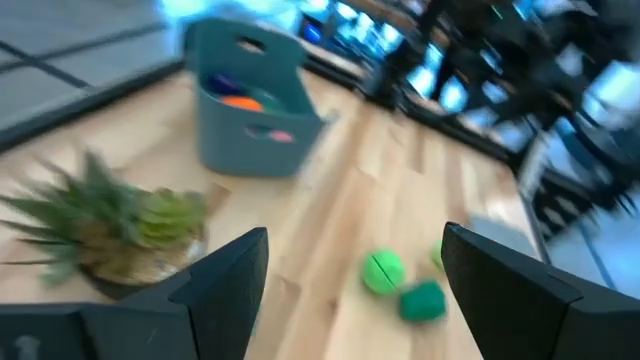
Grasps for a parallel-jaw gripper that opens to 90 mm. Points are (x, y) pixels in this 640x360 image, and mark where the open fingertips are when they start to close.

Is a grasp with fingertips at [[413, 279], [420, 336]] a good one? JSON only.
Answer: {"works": true}

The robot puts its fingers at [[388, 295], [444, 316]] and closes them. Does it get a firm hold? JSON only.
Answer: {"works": false, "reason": "blocked"}

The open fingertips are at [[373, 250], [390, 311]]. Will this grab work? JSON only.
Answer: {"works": true}

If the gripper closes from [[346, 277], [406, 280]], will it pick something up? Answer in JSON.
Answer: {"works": true}

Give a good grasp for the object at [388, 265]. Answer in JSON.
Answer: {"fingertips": [[352, 269], [402, 288]]}

